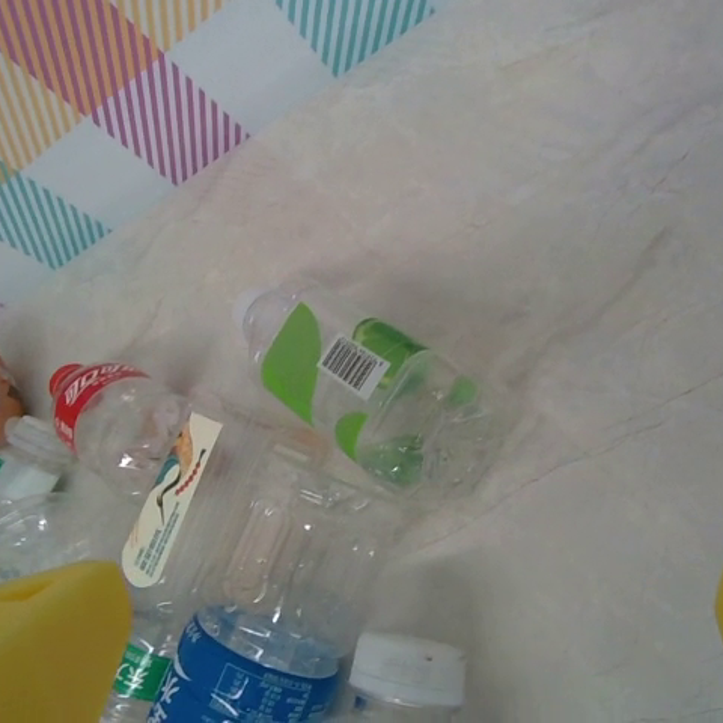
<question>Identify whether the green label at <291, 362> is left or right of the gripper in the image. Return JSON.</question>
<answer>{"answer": "left"}</answer>
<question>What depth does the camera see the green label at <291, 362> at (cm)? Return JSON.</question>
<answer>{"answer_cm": 25.7}</answer>
